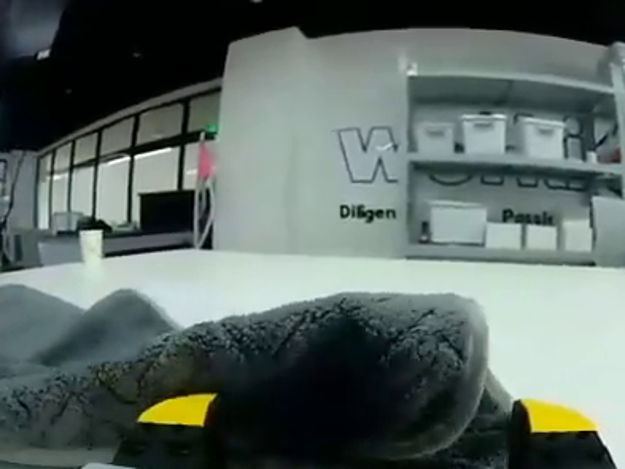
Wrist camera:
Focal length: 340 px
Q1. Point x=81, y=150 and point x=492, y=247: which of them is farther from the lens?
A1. point x=81, y=150

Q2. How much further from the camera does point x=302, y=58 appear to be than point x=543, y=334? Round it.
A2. 2.5m

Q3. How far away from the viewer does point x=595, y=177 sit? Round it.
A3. 1.9m

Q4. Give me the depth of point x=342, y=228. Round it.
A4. 2.7m

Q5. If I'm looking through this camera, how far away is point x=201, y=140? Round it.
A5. 2.8m

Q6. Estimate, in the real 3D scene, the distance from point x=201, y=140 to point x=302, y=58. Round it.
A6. 1.2m

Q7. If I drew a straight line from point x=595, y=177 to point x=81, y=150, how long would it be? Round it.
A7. 6.9m

